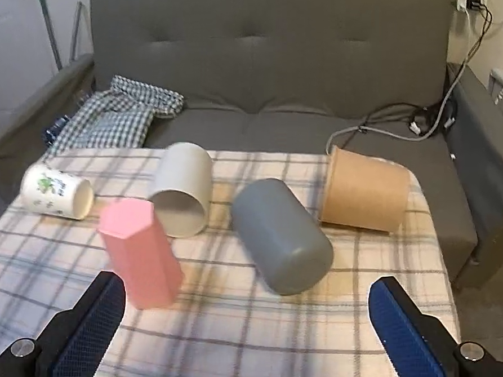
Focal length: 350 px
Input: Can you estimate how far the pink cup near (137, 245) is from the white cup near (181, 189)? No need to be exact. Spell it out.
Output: Nine centimetres
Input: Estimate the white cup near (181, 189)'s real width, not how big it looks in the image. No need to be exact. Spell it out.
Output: Seven centimetres
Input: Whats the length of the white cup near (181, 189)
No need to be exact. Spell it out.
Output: Eleven centimetres
